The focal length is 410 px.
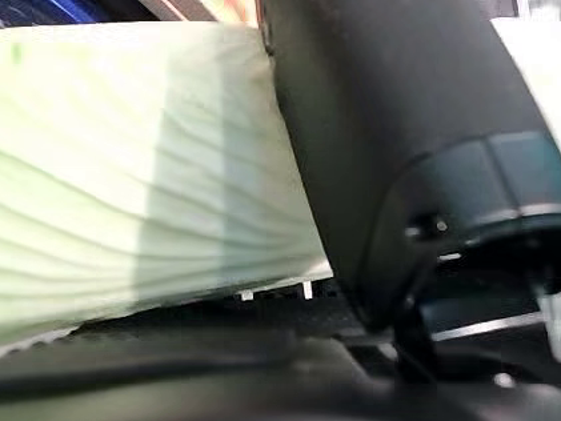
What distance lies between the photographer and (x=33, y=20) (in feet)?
1.510

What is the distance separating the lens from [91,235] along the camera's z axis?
9.0 cm

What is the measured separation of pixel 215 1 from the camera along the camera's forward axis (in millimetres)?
475

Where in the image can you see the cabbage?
(41,165)

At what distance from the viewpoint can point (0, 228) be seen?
86 millimetres
